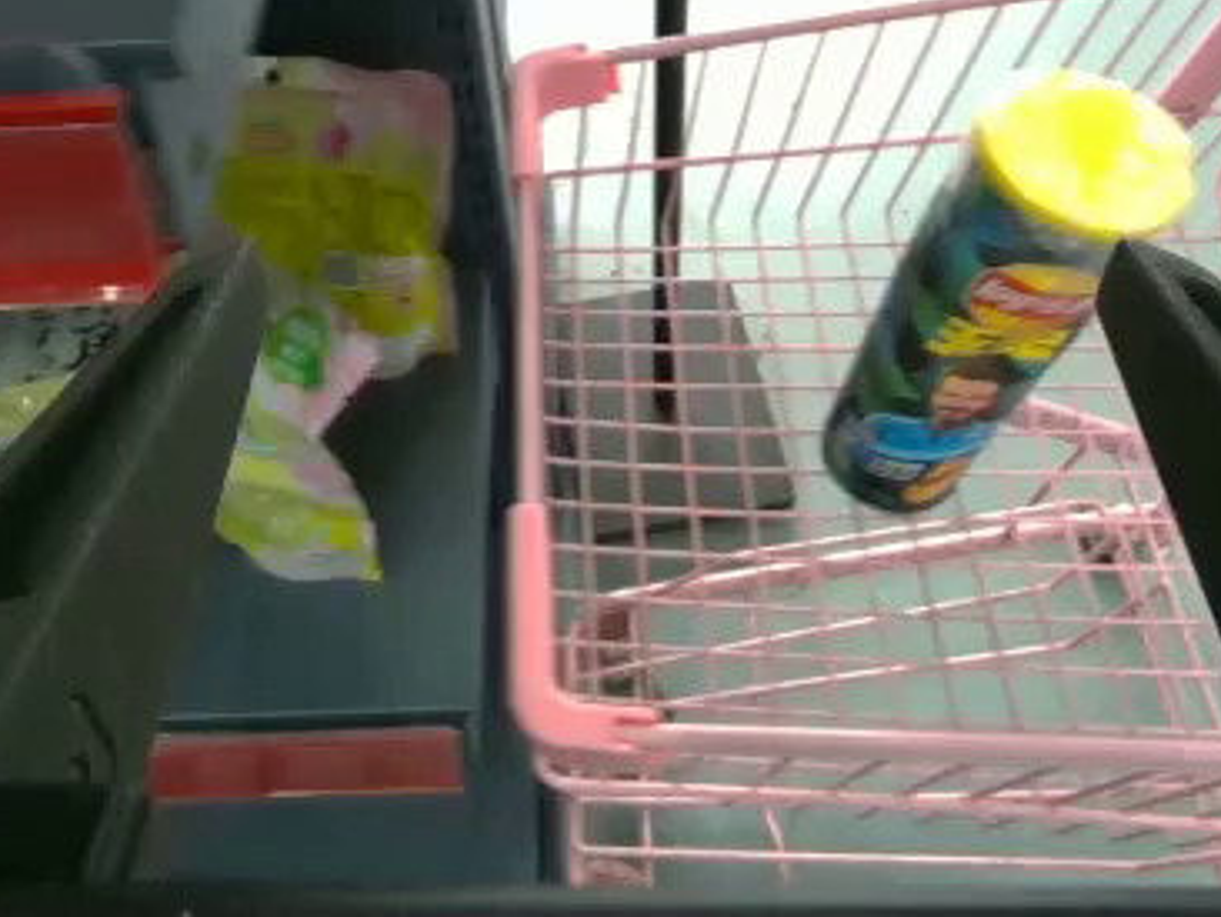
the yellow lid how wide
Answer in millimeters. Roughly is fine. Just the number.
59
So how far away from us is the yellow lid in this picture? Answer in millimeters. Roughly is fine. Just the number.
314
